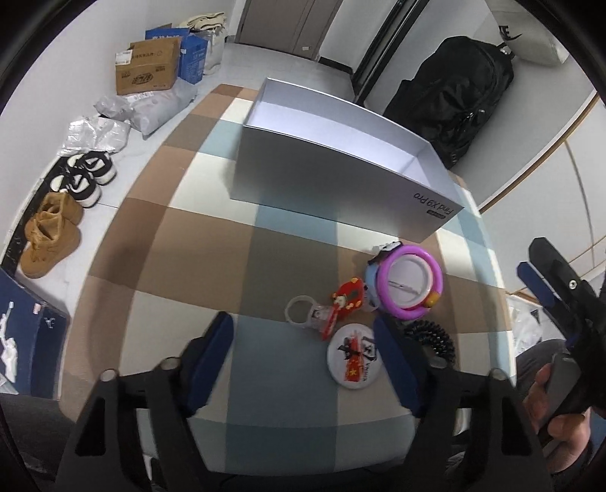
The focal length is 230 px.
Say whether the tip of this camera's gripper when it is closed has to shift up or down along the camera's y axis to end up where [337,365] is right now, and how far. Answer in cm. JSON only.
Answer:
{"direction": "down", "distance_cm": 2.8}

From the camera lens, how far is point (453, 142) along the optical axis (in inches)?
15.77

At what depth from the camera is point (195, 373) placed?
65 millimetres

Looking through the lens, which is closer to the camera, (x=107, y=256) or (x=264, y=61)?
(x=107, y=256)

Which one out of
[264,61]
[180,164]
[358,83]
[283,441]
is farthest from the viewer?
[358,83]

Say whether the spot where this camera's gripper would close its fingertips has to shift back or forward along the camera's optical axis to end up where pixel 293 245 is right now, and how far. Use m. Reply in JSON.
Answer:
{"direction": "forward", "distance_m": 0.030}

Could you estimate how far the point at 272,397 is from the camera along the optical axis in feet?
0.36

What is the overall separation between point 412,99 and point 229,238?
57.9cm

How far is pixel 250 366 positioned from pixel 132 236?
110mm

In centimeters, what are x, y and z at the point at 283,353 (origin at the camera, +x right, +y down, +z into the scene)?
(-1.1, 5.4, 12.4)

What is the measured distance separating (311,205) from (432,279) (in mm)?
101

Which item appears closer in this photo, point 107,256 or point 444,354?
point 107,256

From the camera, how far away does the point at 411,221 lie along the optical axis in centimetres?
18.0

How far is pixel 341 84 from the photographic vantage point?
1.51 meters

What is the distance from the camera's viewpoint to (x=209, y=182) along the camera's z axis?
161 mm

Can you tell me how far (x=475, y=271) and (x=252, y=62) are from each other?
191.2 centimetres

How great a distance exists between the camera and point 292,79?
49.86 inches

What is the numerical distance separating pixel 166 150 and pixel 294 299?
165 millimetres

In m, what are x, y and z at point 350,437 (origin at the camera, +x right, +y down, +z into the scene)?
(0.029, 0.109, 0.109)

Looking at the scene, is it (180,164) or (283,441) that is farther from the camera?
(180,164)

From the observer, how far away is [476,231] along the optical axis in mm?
271

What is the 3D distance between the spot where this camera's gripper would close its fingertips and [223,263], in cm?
5.8

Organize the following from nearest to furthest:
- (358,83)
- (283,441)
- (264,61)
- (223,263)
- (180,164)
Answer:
(283,441) → (223,263) → (180,164) → (264,61) → (358,83)

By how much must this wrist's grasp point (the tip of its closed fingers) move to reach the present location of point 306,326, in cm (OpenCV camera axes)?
(0.3, 0.6, 0.6)

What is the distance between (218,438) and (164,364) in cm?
6.1

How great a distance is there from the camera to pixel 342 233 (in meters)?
0.18

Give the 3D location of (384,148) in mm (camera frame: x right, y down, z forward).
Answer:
(87, -117, 218)
